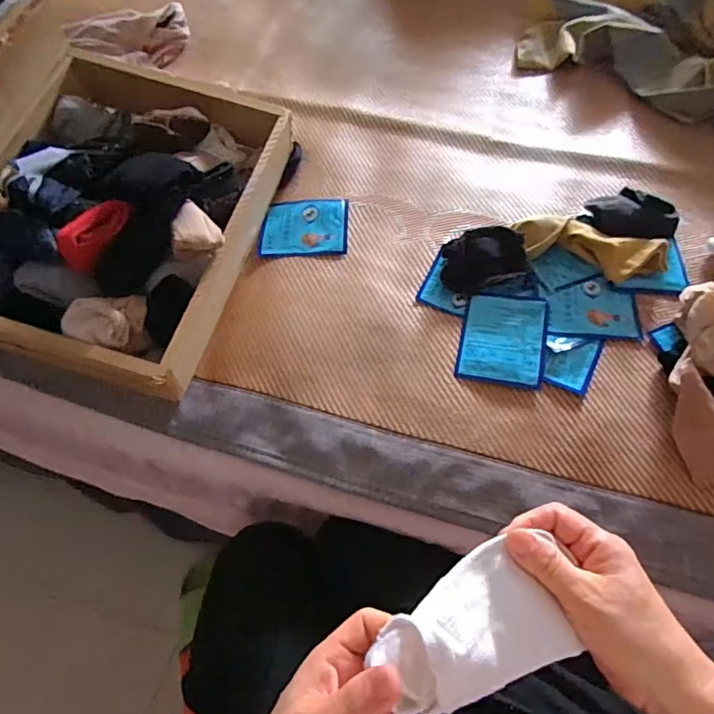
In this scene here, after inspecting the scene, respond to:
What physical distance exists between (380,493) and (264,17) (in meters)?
0.792

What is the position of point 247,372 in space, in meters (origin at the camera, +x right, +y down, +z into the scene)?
(-0.119, 0.017, 0.563)

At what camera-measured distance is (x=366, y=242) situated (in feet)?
2.069

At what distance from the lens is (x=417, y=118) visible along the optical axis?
2.429 ft

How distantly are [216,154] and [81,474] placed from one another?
46.6 centimetres

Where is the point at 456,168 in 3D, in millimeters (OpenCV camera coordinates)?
(131, -248, 682)

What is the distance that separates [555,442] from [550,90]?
53.8cm

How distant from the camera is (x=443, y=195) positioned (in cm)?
66.4

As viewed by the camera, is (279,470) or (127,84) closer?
(279,470)

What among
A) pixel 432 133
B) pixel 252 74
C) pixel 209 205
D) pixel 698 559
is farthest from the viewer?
pixel 252 74

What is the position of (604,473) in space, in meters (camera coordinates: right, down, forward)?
(0.235, 0.110, 0.490)

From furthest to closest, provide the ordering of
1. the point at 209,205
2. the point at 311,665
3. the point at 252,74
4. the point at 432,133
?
the point at 252,74 → the point at 432,133 → the point at 209,205 → the point at 311,665

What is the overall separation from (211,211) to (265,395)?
0.210 meters

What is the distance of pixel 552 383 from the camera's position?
0.529 m

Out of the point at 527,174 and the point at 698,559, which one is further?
the point at 527,174

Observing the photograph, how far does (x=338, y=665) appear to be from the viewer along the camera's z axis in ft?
1.027

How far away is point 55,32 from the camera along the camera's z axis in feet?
2.049

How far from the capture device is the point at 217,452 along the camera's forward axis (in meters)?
0.547

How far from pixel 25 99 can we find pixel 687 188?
811 mm

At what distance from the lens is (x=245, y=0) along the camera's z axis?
877mm

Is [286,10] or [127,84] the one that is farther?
[286,10]

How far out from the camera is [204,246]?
528 mm

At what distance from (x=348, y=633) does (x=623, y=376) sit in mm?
373
